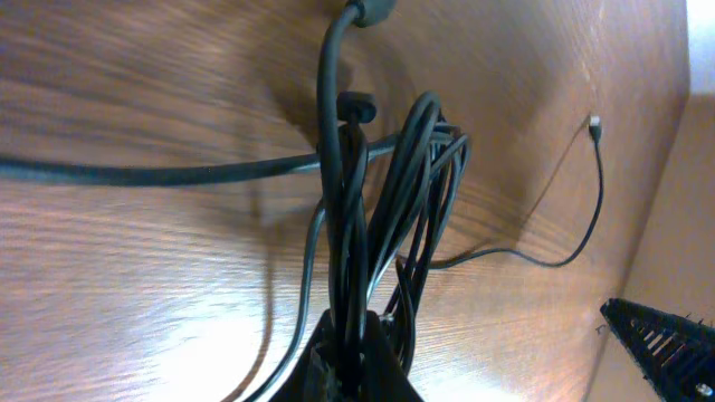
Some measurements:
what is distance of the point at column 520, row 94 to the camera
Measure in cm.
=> About 24.5 centimeters from the camera.
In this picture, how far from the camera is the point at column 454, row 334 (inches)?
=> It's 10.4 inches away.
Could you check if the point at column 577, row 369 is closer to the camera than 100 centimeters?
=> yes
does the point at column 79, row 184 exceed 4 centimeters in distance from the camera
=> yes
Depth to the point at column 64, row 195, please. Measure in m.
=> It's 0.092 meters away.
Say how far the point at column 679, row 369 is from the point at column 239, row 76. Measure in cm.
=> 31.1 centimeters
